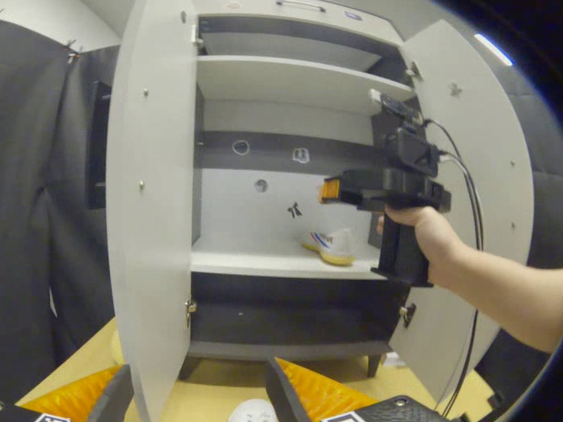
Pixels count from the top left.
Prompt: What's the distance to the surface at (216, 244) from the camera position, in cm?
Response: Roughly 61.1 cm

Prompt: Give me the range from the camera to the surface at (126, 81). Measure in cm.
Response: Roughly 15.2 cm

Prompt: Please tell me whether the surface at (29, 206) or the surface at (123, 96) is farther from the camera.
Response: The surface at (29, 206)

